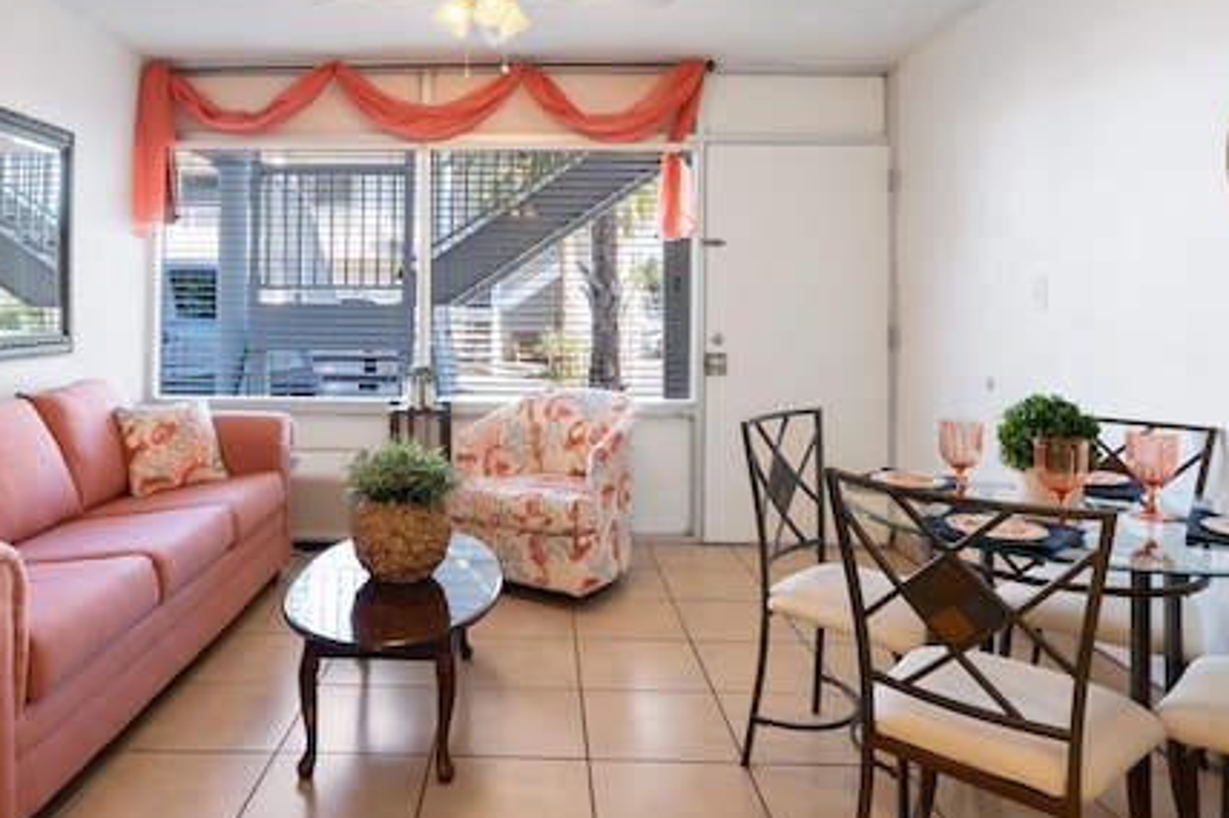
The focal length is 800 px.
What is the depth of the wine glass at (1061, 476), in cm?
192.3
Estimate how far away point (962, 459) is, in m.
2.10
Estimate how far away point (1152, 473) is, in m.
1.94
